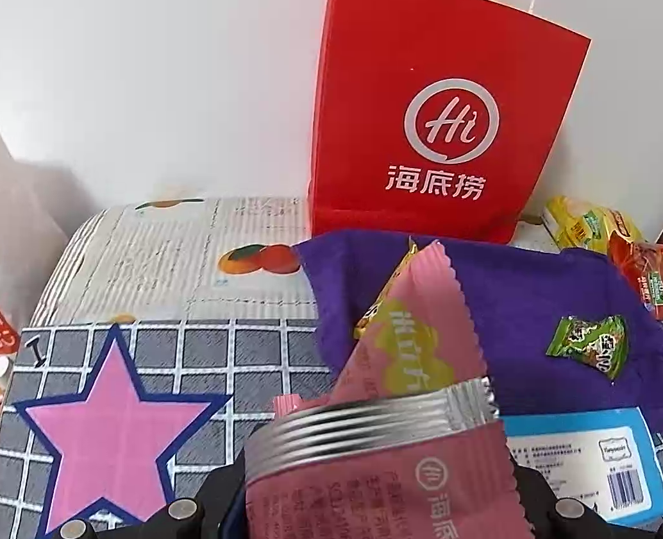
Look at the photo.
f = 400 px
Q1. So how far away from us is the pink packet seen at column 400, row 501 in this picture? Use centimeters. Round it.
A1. Roughly 6 cm from the viewpoint.

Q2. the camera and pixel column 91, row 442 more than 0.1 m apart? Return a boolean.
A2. True

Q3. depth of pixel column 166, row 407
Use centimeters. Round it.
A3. Its depth is about 26 cm.

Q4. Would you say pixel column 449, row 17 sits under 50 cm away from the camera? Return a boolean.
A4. True

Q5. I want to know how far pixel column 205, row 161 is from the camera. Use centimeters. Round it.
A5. Roughly 44 cm.

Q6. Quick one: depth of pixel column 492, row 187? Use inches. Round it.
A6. It's roughly 14 in from the lens.

